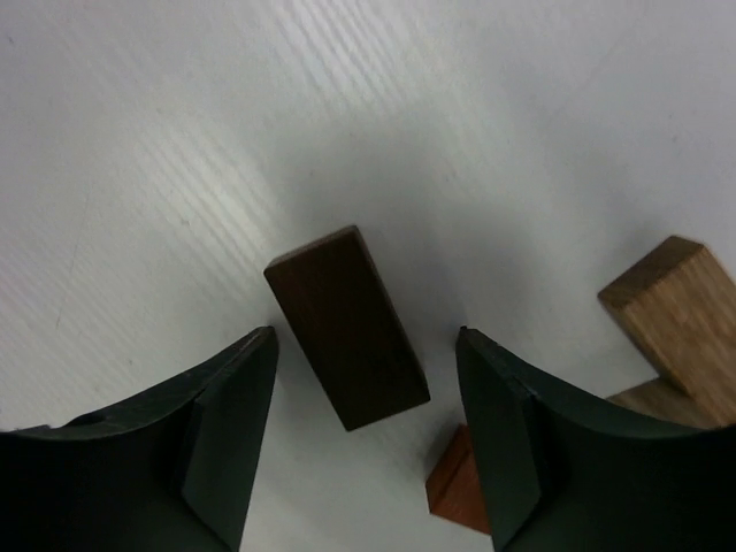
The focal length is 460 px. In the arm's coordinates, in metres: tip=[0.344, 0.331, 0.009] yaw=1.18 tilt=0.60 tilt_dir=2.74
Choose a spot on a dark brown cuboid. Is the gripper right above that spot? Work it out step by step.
Dark brown cuboid: pixel (345, 328)
Where the gripper would land: (364, 337)
Gap right in the image ≈ -0.006 m
Gap up in the image ≈ 0.008 m
Image right, in the arm's axes = (cos(yaw), sin(yaw)) = (cos(1.18), sin(1.18)) = (0.381, 0.925)
Image up, in the arm's axes = (-sin(yaw), cos(yaw)) = (-0.925, 0.381)
Move = gap right × image right + gap up × image up = -0.006 × (0.381, 0.925) + 0.008 × (-0.925, 0.381) = (-0.010, -0.003) m
Goal = tip + move = (0.344, 0.331) + (-0.010, -0.003) = (0.334, 0.328) m
Distance to move = √((-0.010)² + (-0.003)²) = 0.010 m
Lined up (within 0.02 m)? 0.010 < 0.02, so yes
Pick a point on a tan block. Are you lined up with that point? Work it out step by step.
Tan block: pixel (673, 305)
Where the gripper would land: (364, 337)
Gap right in the image ≈ 0.091 m
Gap up in the image ≈ 0.015 m
Image right, in the arm's axes = (cos(yaw), sin(yaw)) = (cos(1.18), sin(1.18)) = (0.381, 0.925)
Image up, in the arm's axes = (-sin(yaw), cos(yaw)) = (-0.925, 0.381)
Move = gap right × image right + gap up × image up = 0.091 × (0.381, 0.925) + 0.015 × (-0.925, 0.381) = (0.021, 0.090) m
Goal = tip + move = (0.344, 0.331) + (0.021, 0.090) = (0.365, 0.421) m
Distance to move = √(0.021² + 0.090²) = 0.092 m
Lined up (within 0.02 m)? 0.092 ≥ 0.02, so no
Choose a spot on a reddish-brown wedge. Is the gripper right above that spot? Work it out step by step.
Reddish-brown wedge: pixel (454, 489)
Where the gripper would land: (364, 337)
Gap right in the image ≈ 0.029 m
Gap up in the image ≈ -0.050 m
Image right, in the arm's axes = (cos(yaw), sin(yaw)) = (cos(1.18), sin(1.18)) = (0.381, 0.925)
Image up, in the arm's axes = (-sin(yaw), cos(yaw)) = (-0.925, 0.381)
Move = gap right × image right + gap up × image up = 0.029 × (0.381, 0.925) + (-0.050) × (-0.925, 0.381) = (0.057, 0.008) m
Goal = tip + move = (0.344, 0.331) + (0.057, 0.008) = (0.401, 0.339) m
Distance to move = √(0.057² + 0.008²) = 0.058 m
Lined up (within 0.02 m)? 0.058 ≥ 0.02, so no
